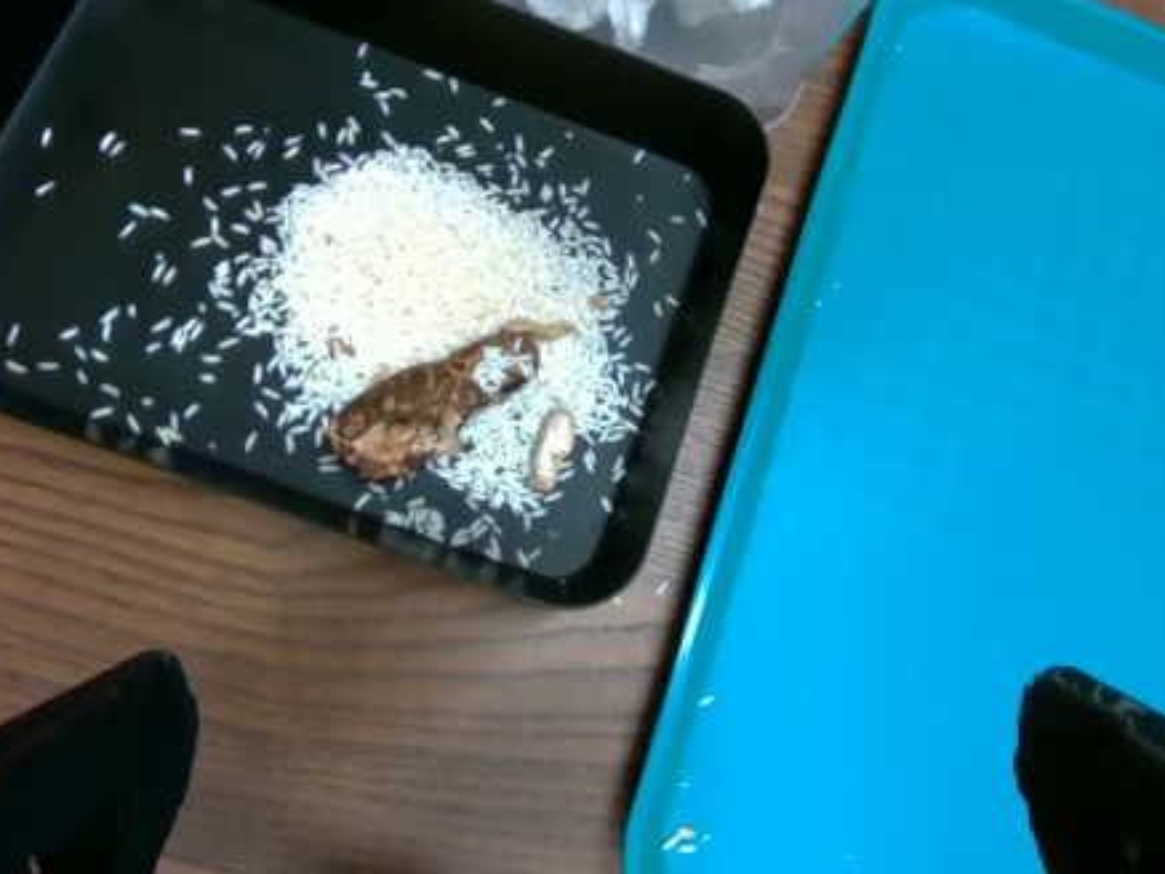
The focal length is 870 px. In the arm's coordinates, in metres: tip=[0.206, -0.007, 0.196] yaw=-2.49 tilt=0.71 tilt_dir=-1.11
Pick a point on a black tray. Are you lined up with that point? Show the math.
Black tray: at (78, 43)
Spot straight below the gripper: (508, 634)
Error right in the picture ~ -0.164 m
Error up in the picture ~ 0.206 m
Picture right, in the arm's axes = (cos(yaw), sin(yaw)) = (cos(-2.49), sin(-2.49)) = (-0.795, -0.606)
Picture up, in the arm's axes = (-sin(yaw), cos(yaw)) = (0.606, -0.795)
Move = error right * picture right + error up * picture up = -0.164 * (-0.795, -0.606) + 0.206 * (0.606, -0.795) = (0.255, -0.064) m
Target = tip + move = (0.206, -0.007) + (0.255, -0.064) = (0.461, -0.071) m
Length of the move = sqrt(0.255**2 + (-0.064)**2) = 0.263 m
Lined up (within 0.02 m)? 0.263 >= 0.02, so no
